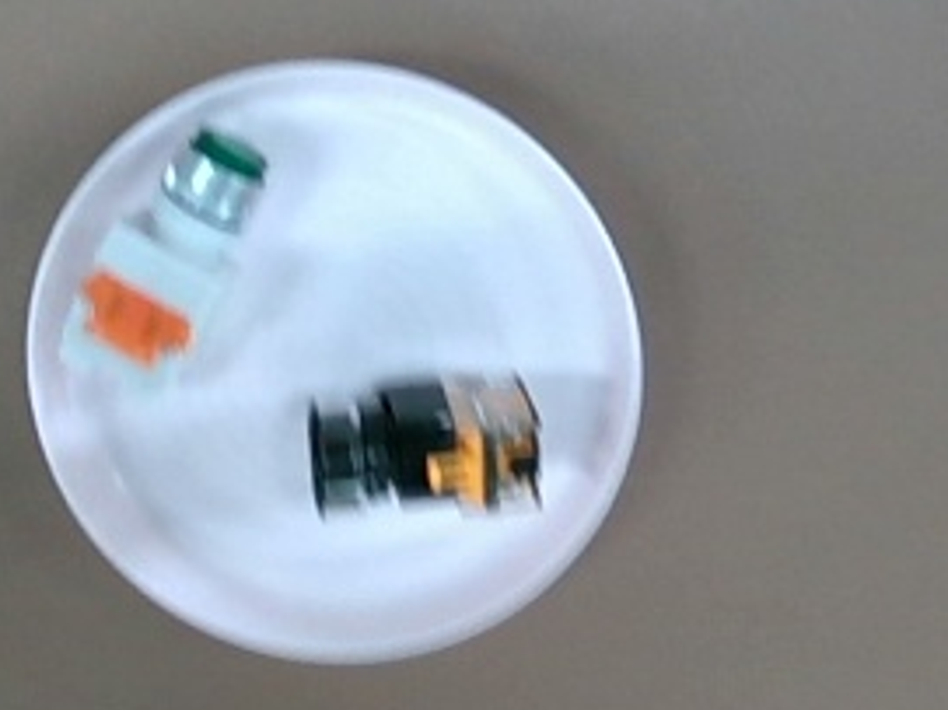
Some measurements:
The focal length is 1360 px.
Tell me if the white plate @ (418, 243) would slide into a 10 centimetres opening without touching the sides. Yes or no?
no
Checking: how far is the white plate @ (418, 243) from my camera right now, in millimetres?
413 millimetres, roughly.
